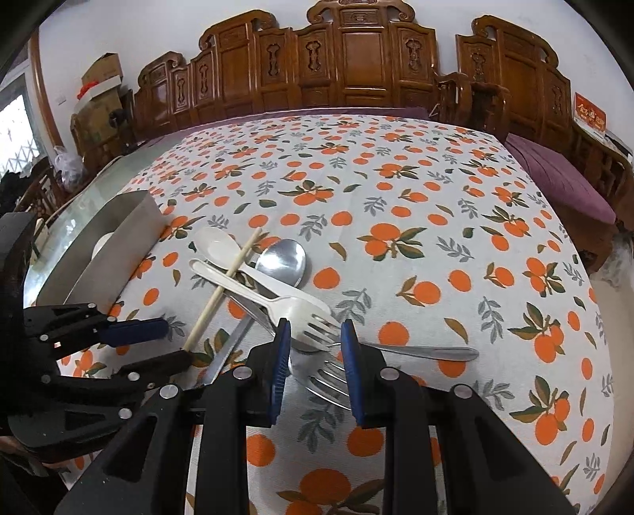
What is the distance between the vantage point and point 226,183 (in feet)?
1.064

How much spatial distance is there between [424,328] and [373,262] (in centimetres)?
6.9

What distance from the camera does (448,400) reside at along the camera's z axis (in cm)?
6.3

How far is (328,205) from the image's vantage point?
0.830 ft

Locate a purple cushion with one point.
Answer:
(555, 178)

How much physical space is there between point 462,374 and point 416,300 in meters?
0.065

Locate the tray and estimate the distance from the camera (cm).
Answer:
[131, 230], 21.4 cm

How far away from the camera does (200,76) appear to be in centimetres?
104.0

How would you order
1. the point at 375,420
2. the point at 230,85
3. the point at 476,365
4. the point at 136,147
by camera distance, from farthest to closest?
the point at 136,147, the point at 230,85, the point at 476,365, the point at 375,420

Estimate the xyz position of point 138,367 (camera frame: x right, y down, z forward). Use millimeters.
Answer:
(-108, 61, 111)

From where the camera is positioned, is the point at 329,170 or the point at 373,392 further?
the point at 329,170

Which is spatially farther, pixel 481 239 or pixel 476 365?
pixel 481 239

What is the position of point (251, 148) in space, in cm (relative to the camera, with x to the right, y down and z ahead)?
(-11.8, -22.0, 40.5)

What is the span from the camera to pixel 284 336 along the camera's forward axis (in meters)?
0.106

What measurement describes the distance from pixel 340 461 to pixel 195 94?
1.758 metres

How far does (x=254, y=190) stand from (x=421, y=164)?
234mm

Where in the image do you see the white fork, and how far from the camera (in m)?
(305,321), 0.148 m

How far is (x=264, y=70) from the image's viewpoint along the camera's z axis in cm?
96.4

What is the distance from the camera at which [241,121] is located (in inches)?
39.74

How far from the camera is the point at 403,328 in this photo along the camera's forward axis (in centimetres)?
15.5

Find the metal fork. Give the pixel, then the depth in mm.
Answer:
[325,380], 139 mm
